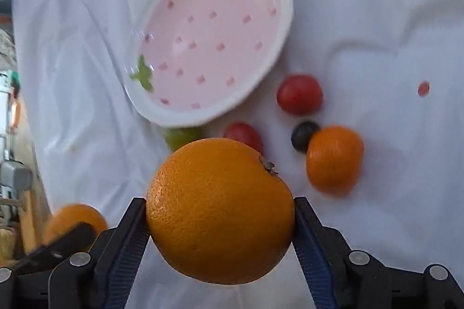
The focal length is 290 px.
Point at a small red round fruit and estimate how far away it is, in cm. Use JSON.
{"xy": [239, 130], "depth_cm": 21.7}
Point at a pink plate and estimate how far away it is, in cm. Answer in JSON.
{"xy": [211, 32], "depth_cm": 27.9}
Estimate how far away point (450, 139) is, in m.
0.135
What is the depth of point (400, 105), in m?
0.164
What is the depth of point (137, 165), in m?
0.282
